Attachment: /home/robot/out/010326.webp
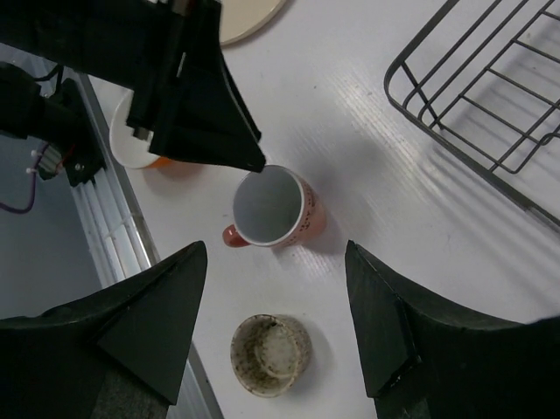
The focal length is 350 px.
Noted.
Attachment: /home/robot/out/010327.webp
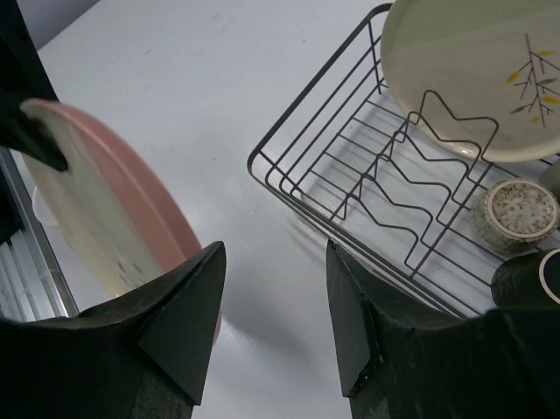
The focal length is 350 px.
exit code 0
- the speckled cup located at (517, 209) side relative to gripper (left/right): right
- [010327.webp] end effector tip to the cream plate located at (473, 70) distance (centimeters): 29.2
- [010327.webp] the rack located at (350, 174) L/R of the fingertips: right
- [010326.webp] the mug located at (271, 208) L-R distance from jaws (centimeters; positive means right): -1.0
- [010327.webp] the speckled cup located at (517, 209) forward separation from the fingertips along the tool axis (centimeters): 12.6
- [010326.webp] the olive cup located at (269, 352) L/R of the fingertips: left
